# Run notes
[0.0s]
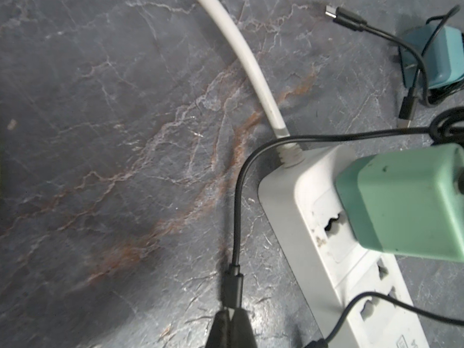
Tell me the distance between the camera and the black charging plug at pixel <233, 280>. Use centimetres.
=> 12.7
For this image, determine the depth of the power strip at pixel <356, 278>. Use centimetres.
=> 13.5
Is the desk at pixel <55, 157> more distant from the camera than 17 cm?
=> No
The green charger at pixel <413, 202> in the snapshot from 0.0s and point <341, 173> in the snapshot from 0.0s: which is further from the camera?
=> point <341, 173> in the snapshot from 0.0s
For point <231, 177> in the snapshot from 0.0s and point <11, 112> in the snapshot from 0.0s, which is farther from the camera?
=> point <231, 177> in the snapshot from 0.0s
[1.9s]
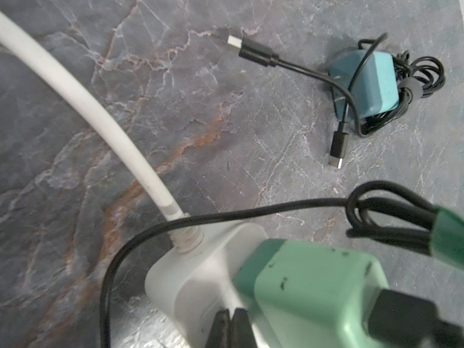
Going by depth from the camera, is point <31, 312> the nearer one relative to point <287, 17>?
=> Yes
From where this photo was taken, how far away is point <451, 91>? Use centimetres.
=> 32.9
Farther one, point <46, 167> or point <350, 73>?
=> point <350, 73>
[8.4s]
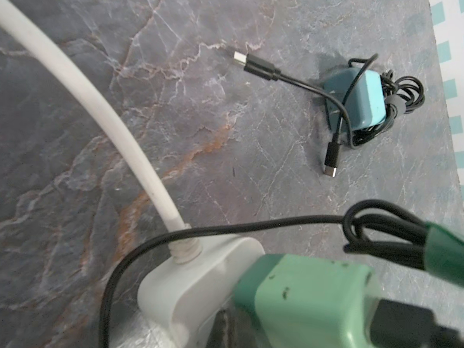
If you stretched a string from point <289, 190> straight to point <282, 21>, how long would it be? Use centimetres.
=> 10.9
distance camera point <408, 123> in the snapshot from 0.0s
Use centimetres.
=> 21.3
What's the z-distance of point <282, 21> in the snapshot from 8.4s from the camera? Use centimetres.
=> 18.1
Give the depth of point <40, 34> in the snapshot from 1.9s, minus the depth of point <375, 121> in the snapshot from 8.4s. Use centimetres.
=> -10.3
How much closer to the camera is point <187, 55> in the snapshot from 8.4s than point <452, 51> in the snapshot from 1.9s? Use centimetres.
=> 20.8
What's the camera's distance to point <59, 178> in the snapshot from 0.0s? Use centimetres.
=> 10.4
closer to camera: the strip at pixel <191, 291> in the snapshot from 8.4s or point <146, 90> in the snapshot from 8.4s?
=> strip at pixel <191, 291> in the snapshot from 8.4s
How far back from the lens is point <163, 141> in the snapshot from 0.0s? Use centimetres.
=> 12.4
